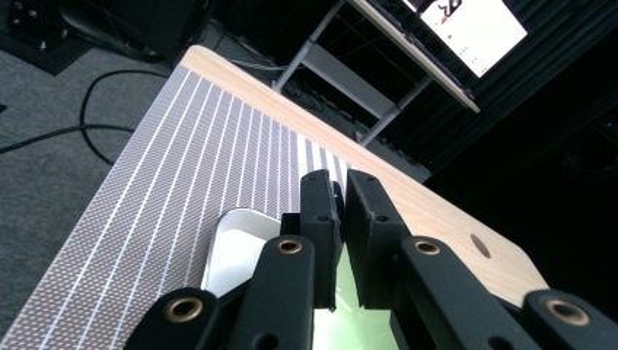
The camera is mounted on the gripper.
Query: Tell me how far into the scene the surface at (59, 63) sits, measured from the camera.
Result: 109.6 cm from the camera.
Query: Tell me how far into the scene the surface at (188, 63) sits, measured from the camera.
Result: 34.5 cm from the camera.
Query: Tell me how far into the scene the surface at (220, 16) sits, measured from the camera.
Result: 209.8 cm from the camera.
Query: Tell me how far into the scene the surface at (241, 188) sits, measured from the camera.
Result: 26.9 cm from the camera.
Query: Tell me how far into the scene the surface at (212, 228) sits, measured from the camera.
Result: 22.5 cm from the camera.
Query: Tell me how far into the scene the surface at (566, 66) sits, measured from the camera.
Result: 133.7 cm from the camera.
